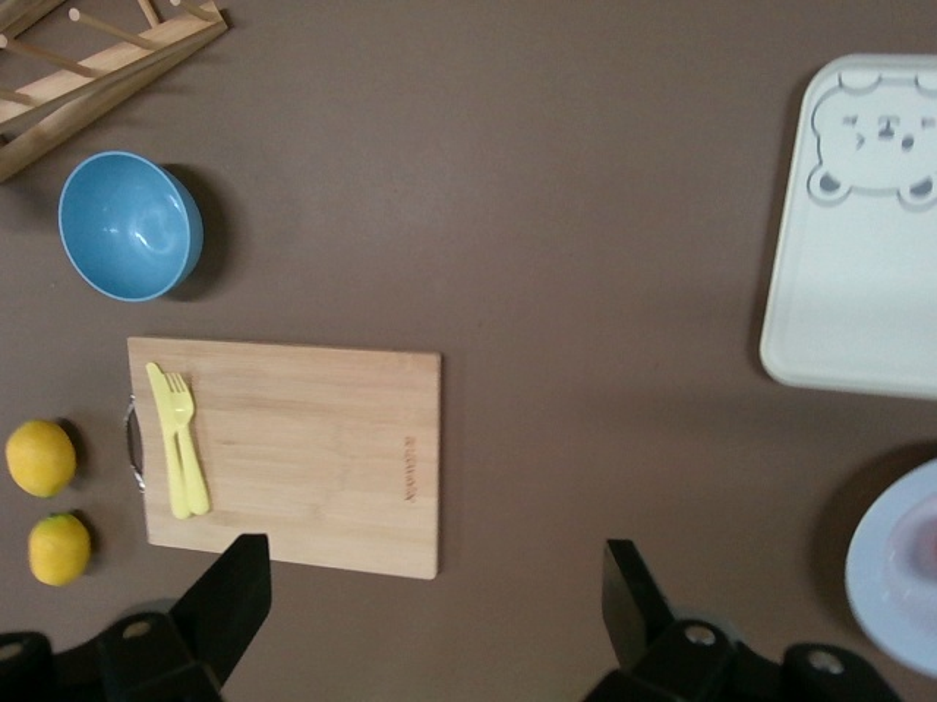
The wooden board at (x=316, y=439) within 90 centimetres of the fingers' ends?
Yes.
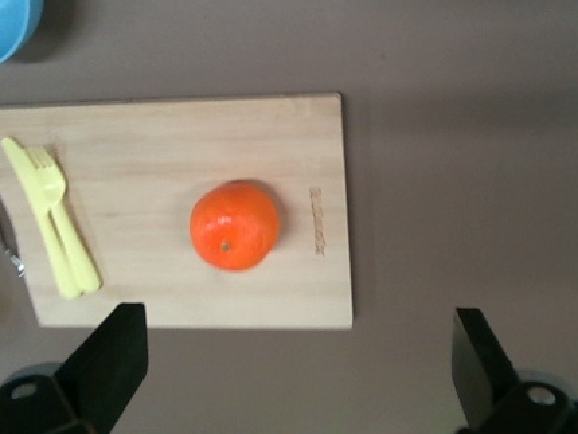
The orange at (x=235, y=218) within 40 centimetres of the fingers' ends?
Yes.
